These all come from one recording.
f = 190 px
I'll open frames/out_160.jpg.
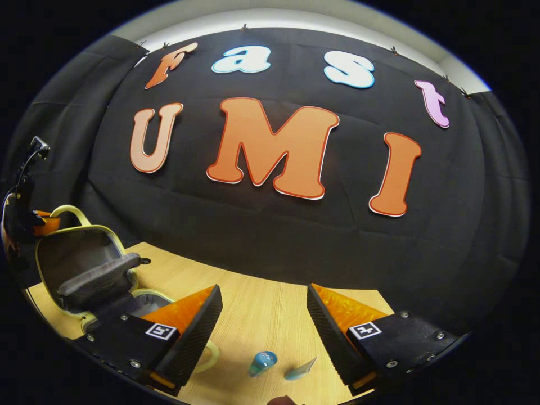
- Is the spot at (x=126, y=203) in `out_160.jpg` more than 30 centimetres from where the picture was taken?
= Yes.
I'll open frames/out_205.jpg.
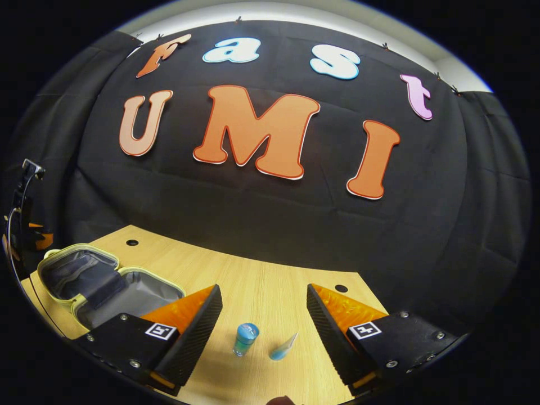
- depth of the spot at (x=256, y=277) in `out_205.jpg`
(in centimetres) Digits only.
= 57.7
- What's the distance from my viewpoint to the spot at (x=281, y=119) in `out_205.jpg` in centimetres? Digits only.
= 49.7
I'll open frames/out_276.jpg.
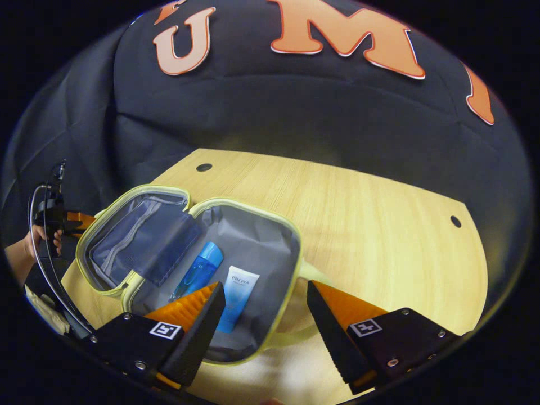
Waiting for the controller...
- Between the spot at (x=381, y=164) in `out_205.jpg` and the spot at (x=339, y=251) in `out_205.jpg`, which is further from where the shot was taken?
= spot at (x=339, y=251) in `out_205.jpg`
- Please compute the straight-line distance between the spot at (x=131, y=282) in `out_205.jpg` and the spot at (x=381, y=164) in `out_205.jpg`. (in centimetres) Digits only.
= 87.2
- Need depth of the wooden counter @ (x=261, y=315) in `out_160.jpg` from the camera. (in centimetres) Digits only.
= 43.1
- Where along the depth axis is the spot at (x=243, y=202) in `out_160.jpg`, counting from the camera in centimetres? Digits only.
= 55.0
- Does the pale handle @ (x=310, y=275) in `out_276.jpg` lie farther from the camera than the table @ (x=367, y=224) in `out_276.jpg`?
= No.
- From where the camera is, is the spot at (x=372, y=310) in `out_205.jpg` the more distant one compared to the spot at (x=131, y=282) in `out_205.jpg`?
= No.
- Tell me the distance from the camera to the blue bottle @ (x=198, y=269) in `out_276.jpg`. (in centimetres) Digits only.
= 25.2
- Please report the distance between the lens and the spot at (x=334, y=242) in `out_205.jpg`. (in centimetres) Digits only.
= 62.7
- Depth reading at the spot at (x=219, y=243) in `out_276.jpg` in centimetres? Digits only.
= 32.9
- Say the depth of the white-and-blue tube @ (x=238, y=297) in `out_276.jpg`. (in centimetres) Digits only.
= 23.9
